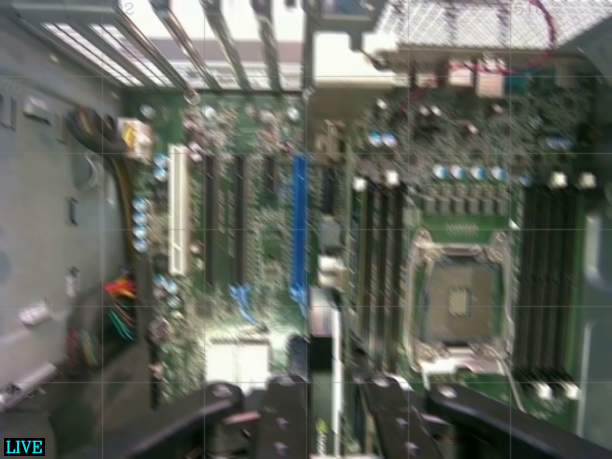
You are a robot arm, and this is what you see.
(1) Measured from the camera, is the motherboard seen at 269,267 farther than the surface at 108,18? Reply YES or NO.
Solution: YES
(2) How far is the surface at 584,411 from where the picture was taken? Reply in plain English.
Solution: From the lens, the surface at 584,411 is about 27.0 cm away.
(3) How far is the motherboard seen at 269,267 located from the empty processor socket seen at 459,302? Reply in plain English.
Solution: Going straight from the motherboard seen at 269,267 to the empty processor socket seen at 459,302 covers 13.8 cm.
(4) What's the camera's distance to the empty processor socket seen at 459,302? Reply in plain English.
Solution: The estimated depth of the empty processor socket seen at 459,302 from the camera is 26.9 cm.
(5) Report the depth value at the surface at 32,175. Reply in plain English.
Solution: The photo places the surface at 32,175 at a depth of 17.3 cm.
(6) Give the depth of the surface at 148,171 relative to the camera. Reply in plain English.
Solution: The surface at 148,171 appears at a camera distance of 25.8 cm.
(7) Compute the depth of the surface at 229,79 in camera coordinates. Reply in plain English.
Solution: The surface at 229,79 has a depth from the camera of 23.5 cm.
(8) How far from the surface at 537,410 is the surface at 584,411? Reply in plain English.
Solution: Measured in 3D, the distance from the surface at 584,411 to the surface at 537,410 is 3.0 cm.
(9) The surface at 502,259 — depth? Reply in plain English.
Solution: The camera sees the surface at 502,259 at a depth of 26.5 cm.
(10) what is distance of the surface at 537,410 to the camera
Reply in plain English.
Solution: From the look of it, the surface at 537,410 is 27.8 cm from the camera.
